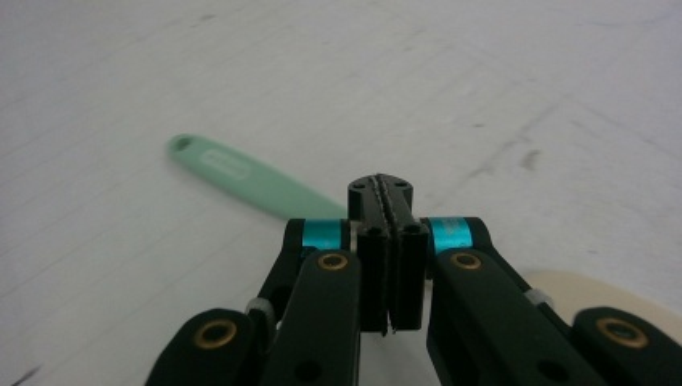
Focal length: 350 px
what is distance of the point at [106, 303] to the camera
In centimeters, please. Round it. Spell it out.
twelve centimetres
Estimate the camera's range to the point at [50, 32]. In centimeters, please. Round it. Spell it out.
twenty-two centimetres
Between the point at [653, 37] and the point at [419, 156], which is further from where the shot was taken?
the point at [653, 37]
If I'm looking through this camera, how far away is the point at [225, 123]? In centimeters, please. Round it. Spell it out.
sixteen centimetres
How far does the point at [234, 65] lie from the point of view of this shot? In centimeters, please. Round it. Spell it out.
eighteen centimetres
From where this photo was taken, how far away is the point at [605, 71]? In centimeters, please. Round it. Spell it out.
fifteen centimetres
